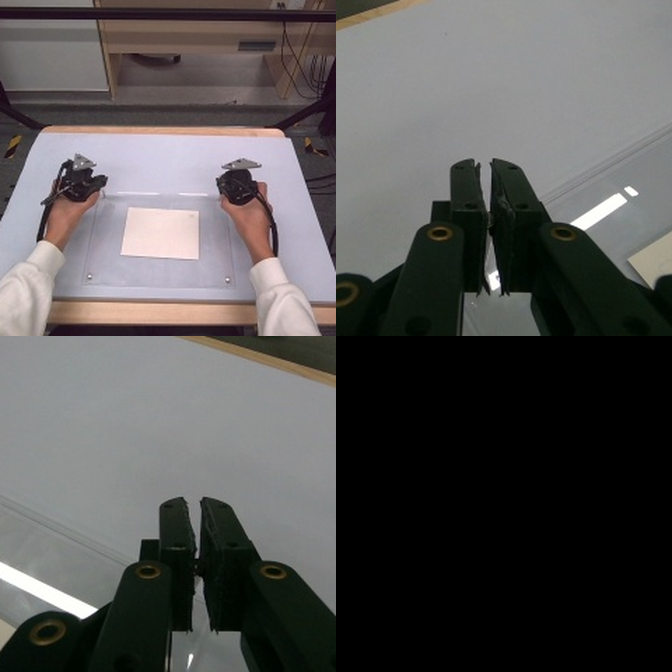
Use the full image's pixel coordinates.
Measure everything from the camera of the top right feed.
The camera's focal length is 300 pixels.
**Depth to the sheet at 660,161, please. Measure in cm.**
Roughly 20.2 centimeters from the viewpoint.

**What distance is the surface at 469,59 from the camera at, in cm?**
It's roughly 24.1 centimeters from the lens.

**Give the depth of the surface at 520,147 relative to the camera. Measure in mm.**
That's 197 millimeters.

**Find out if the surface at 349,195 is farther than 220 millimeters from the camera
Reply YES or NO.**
NO

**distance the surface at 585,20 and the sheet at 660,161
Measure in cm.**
My estimate is 15.4 centimeters.

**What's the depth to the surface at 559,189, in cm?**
Somewhere near 18.3 centimeters.

